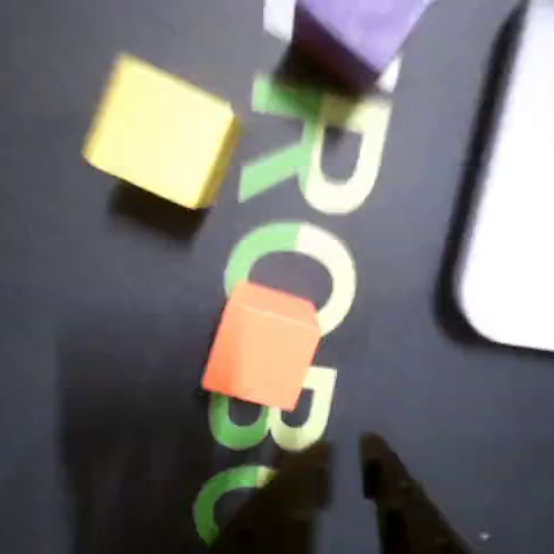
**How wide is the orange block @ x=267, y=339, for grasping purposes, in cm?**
~2.5cm

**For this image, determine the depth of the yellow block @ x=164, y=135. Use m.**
~0.085m

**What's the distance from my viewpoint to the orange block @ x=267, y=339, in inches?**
~4.0in

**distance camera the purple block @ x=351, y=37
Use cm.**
~8.3cm

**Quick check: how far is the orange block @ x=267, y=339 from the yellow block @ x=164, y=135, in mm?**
~53mm

